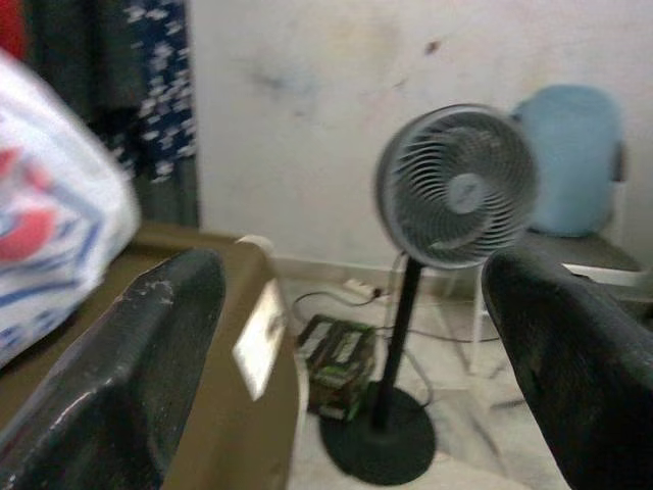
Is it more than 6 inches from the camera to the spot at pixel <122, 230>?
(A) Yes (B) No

A

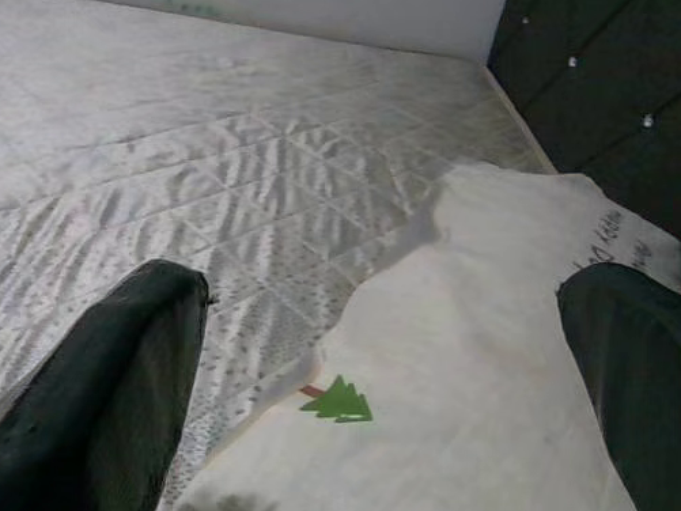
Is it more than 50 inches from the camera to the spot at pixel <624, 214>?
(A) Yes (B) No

B

